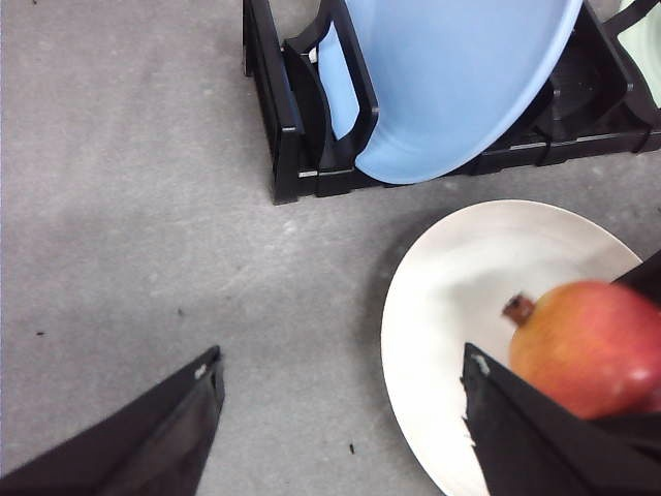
Relative to the spot at pixel (528, 391), how far back does the spot at pixel (381, 364) sit?
Answer:
18.7cm
How far from the camera would you say the spot at pixel (541, 48) is?
Answer:
20.0cm
depth of the blue plate at (454, 84)
Answer:
26.9cm
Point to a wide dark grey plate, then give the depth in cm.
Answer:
Not in this picture
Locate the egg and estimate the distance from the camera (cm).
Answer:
No egg in this image
